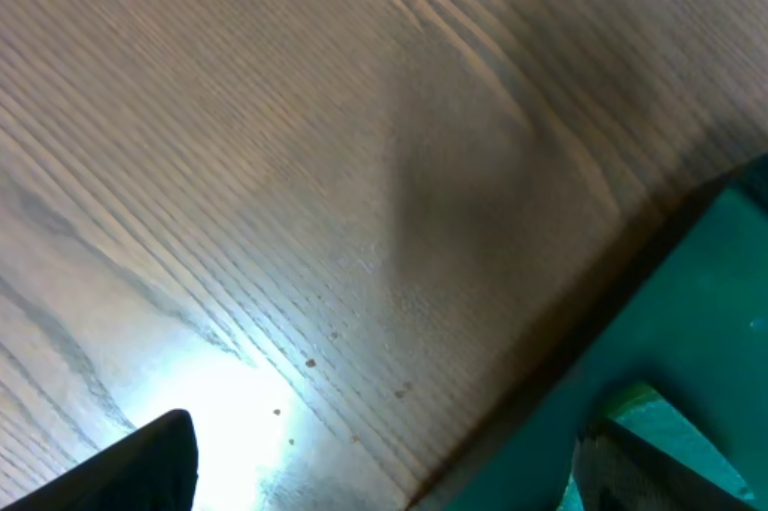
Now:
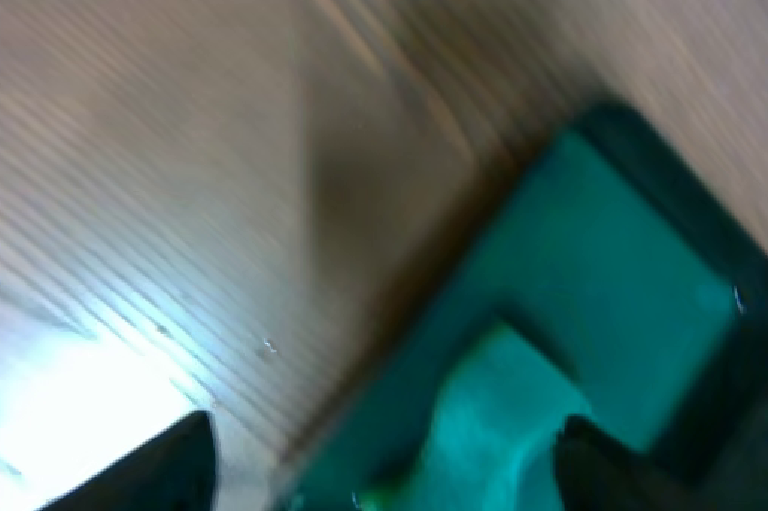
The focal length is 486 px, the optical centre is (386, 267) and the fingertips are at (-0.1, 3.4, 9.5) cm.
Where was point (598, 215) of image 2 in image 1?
[759, 278]
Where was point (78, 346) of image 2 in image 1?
[238, 370]
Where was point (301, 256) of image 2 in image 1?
[445, 304]
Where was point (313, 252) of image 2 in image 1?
[456, 300]
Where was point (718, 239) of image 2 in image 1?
out of view
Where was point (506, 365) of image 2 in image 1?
[652, 431]
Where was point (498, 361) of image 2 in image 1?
[643, 426]
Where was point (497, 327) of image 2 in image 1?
[640, 389]
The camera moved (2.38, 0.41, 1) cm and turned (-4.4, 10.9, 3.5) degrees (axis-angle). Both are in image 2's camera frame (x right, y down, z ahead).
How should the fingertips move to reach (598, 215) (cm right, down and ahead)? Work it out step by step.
Match in image 1: (759, 278)
Lens distortion: small, but there's too little parallax to triangulate reliably
Depth by eye ≈ 27.1 cm
Right of the camera = (x - centre x) * depth / focal length = (598 - 386) * 27.1 / 486 = 11.8 cm
Down from the camera = (y - centre y) * depth / focal length = (215 - 267) * 27.1 / 486 = -2.9 cm
From the fingertips = (right, down, depth) - fingertips = (11.8, -2.9, 27.1) - (-0.1, 3.4, 9.5) = (11.9, -6.3, 17.6) cm
If I closed now, would that point be between the fingertips? no
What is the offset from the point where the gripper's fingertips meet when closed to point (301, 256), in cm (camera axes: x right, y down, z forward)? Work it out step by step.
Match in image 1: (445, 304)
Lens distortion: small
Without the rotation = (445, 304) rotated by (4.4, -10.9, -3.5) degrees = (353, 266)
Shift in x = 353 - 301 = 52 px
Pixels from centre = 353 - 386 = -33 px
Depth = (focal length * move right - pixels from centre * move ahead) / shift = (486 * 2.38 - (-33) * 1) / 52 = (1156.68 - (-33)) / 52 = 1189.68 / 52 = 22.9 cm
Right of the camera = (x - centre x) * depth / focal length = (301 - 386) * 22.9 / 486 = -4.0 cm
Down from the camera = (y - centre y) * depth / focal length = (256 - 267) * 22.9 / 486 = -0.5 cm
From the fingertips = (right, down, depth) - fingertips = (-4.0, -0.5, 22.9) - (-0.1, 3.4, 9.5) = (-3.9, -3.9, 13.4) cm
If I closed now, would that point be between the fingertips? no
